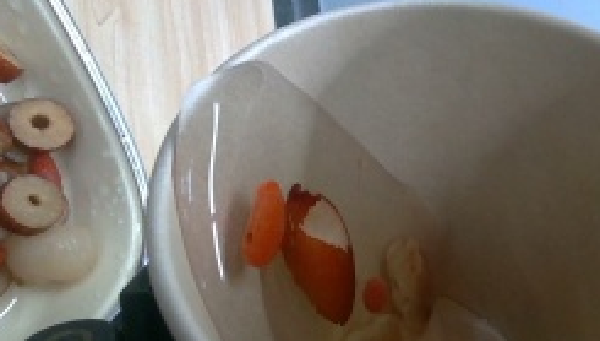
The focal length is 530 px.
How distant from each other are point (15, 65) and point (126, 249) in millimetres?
63

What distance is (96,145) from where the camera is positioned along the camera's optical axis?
179mm

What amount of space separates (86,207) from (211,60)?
0.266 meters

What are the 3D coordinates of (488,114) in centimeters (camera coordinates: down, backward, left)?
(-1.3, -11.5, -4.2)

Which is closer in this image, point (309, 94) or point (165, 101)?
point (309, 94)

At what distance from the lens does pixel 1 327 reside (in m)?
0.158

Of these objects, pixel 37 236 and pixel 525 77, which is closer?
pixel 525 77

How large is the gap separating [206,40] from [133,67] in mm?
81

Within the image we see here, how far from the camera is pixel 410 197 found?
135 mm

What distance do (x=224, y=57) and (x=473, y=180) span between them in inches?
13.36

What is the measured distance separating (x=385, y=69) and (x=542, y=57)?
0.031 meters

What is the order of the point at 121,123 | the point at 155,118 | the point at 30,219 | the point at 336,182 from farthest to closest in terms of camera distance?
the point at 155,118 > the point at 121,123 > the point at 30,219 > the point at 336,182

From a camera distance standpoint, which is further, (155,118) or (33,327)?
(155,118)

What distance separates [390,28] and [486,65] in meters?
0.022

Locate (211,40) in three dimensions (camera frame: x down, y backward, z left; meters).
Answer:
(-0.101, -0.434, 0.067)

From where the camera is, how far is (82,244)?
16.8 cm

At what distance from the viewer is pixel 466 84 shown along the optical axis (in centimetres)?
11.2

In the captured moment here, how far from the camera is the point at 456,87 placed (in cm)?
11.3

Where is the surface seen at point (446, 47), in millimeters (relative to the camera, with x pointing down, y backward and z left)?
(-25, -105, -30)

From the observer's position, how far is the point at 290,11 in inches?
68.92

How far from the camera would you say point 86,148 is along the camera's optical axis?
7.07 inches

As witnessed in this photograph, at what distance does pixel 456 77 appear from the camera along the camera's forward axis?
0.111 meters

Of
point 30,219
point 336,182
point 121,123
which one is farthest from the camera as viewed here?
point 121,123
